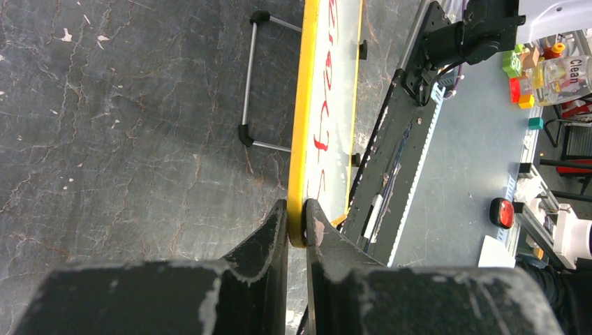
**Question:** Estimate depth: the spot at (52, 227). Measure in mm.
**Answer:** Roughly 239 mm.

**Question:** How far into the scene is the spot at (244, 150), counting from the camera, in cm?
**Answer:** Looks like 33.6 cm.

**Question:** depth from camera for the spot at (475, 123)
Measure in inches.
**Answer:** 25.4 in.

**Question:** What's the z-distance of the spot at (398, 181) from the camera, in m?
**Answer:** Its depth is about 0.488 m.

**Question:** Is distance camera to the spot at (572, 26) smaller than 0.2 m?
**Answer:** no

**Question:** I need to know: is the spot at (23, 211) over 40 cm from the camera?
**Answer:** no

